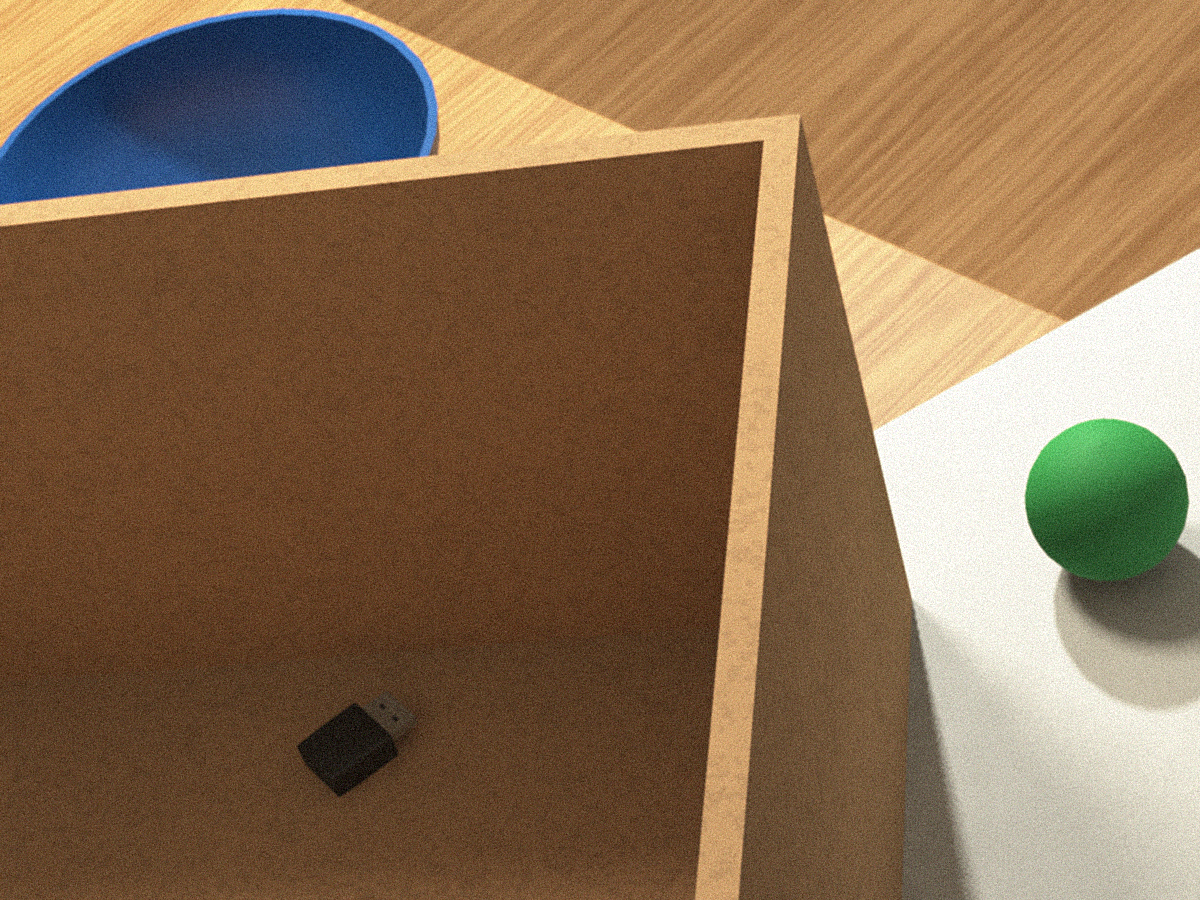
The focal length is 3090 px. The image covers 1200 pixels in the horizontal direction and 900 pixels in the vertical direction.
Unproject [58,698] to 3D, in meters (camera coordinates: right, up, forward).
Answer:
(-0.153, -0.070, 0.875)

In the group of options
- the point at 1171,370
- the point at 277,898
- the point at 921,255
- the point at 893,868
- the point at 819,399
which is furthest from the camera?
the point at 921,255

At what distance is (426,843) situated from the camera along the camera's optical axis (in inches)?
31.78

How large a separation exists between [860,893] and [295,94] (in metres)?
0.410

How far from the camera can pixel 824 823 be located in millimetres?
662

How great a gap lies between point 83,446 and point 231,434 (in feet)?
0.134

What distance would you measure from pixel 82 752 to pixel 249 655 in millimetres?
53

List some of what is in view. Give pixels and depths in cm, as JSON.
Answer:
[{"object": "plug", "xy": [356, 742], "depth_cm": 82.5}]

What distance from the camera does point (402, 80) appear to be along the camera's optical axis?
977 millimetres

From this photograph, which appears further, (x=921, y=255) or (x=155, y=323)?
(x=921, y=255)

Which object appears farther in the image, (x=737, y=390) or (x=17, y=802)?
(x=17, y=802)

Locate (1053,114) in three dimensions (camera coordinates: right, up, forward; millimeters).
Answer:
(278, 206, 1894)

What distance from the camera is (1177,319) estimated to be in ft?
2.904

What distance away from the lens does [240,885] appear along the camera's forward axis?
0.811 metres

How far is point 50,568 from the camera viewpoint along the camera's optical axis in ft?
2.777

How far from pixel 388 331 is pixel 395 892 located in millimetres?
147

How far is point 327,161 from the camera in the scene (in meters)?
1.009

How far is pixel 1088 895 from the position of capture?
0.753 metres
